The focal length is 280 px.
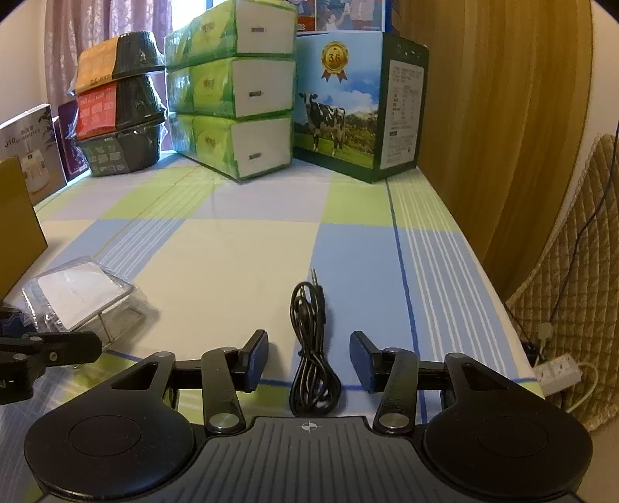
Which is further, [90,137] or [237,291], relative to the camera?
[90,137]

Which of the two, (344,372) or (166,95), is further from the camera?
(166,95)

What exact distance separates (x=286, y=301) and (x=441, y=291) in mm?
119

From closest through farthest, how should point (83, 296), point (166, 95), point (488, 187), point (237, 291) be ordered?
point (83, 296) < point (237, 291) < point (166, 95) < point (488, 187)

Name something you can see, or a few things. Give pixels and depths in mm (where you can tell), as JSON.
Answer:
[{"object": "checked cloth", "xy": [240, 252], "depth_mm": 245}, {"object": "coiled black cable", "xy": [312, 348]}]

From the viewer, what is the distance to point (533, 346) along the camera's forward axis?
47.1 cm

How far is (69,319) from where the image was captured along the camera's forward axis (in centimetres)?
12.4

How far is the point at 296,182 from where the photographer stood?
0.365 m

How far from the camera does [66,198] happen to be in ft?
1.218

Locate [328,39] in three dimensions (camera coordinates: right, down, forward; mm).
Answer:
(26, -297, 290)

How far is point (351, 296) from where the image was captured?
0.671ft

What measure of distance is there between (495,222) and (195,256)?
25.07 inches

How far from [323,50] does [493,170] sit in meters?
0.423

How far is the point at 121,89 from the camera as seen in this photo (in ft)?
1.108

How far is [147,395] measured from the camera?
2.37 inches

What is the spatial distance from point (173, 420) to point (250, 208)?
0.276 metres

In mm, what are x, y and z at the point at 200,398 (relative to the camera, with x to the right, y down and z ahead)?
(-56, 68, 132)

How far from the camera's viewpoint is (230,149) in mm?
337
